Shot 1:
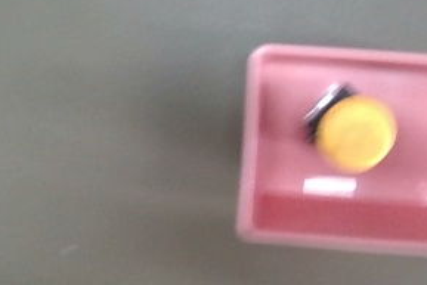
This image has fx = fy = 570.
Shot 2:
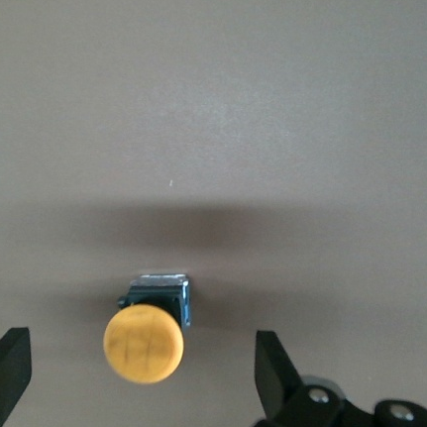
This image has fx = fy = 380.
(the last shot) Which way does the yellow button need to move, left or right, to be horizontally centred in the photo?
right
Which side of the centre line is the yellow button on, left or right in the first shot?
right
